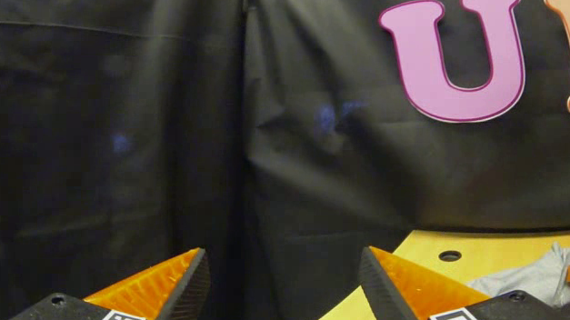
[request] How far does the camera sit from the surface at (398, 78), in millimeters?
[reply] Estimated at 614 mm.
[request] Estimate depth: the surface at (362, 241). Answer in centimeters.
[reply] Around 73.6 cm.
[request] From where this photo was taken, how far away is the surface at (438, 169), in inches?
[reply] Approximately 23.8 in.
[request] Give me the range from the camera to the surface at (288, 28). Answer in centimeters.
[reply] Somewhere near 70.6 cm.
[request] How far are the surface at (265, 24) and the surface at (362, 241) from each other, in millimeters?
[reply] Around 728 mm, point to point.
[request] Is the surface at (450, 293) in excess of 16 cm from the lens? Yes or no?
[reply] no
